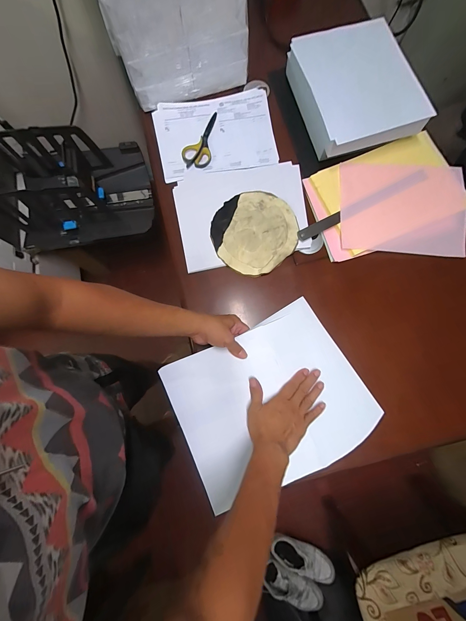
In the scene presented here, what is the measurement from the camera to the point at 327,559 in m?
1.041

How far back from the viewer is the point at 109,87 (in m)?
0.951

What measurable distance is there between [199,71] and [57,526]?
841 millimetres

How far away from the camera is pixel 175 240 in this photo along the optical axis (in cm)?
60.8

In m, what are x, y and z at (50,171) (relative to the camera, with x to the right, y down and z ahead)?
(-0.690, -0.527, 1.001)

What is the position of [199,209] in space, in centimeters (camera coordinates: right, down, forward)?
(-7.6, -23.1, 60.5)

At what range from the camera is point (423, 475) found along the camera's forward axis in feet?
3.659

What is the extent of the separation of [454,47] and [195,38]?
4.120 feet

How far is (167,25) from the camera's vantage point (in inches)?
20.76

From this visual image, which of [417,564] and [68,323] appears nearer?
[68,323]

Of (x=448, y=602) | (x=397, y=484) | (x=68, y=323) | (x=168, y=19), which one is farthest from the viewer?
(x=397, y=484)

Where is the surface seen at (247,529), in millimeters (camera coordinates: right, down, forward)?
(18, 262, 317)

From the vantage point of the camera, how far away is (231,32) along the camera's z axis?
1.845ft

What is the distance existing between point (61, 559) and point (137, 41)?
0.820 meters

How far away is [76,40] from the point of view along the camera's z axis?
2.740 feet

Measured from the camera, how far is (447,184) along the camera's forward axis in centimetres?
56.0

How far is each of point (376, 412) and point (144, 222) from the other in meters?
0.946

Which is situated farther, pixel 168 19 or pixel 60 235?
pixel 60 235

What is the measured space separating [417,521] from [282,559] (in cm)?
53.7

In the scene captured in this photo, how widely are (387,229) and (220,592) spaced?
64.4cm

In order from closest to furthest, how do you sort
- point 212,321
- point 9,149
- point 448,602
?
point 212,321, point 448,602, point 9,149

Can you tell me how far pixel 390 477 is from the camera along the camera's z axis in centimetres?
115.1
